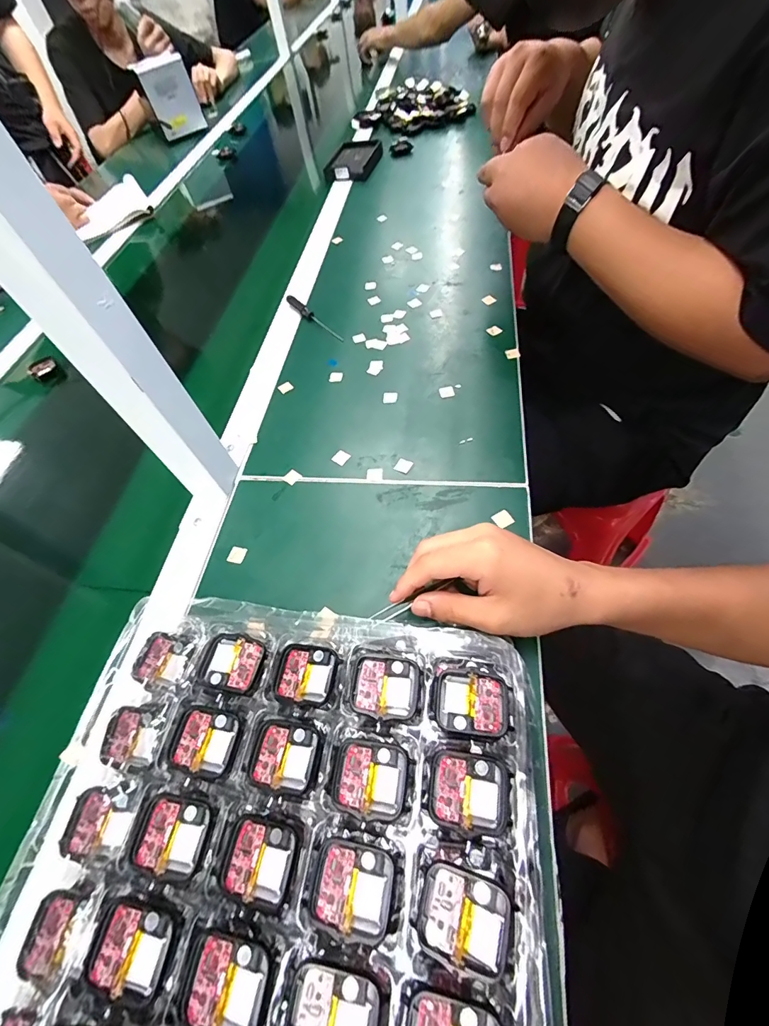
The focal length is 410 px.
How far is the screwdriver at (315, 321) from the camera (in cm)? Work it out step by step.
Edges: (287, 295), (340, 341)
True span parallel to the image plane ≈ 9.9 cm
Span in the image = √((340 − 287)² + (341 − 295)²) = 70 px
Depth = focal length × true span ÷ span in the image = 410 × 9.9 ÷ 70 = 58.0 cm
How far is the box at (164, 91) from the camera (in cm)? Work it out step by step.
Edges: (153, 56), (186, 137)
True span parallel to the image plane ≈ 22.9 cm
Span in the image = √((186 − 153)² + (137 − 56)²) = 87 px
Depth = focal length × true span ÷ span in the image = 410 × 22.9 ÷ 87 = 107.9 cm
